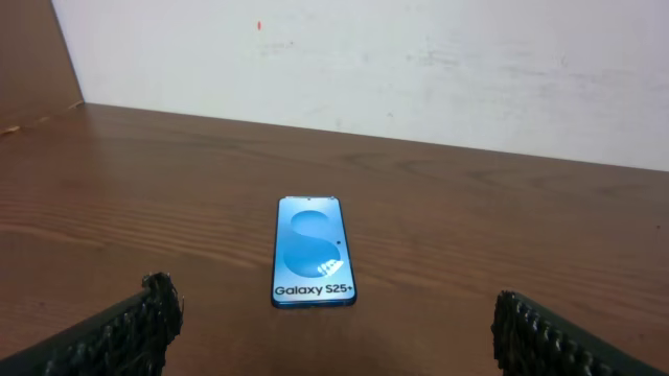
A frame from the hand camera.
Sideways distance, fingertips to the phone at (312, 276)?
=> 2.2 cm left
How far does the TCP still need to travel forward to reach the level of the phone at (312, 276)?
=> 17.3 cm
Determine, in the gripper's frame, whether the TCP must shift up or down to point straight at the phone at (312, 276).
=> down
